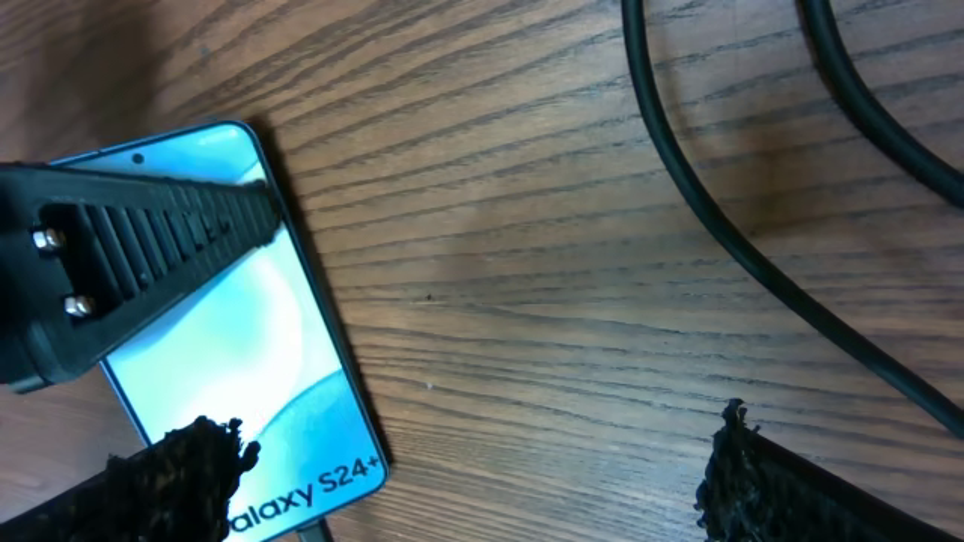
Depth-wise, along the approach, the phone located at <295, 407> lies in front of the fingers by 8.3 centimeters.
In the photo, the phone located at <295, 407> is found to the left of the gripper.
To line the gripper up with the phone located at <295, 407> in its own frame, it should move 7.3 centimeters to the left and 6.1 centimeters down.
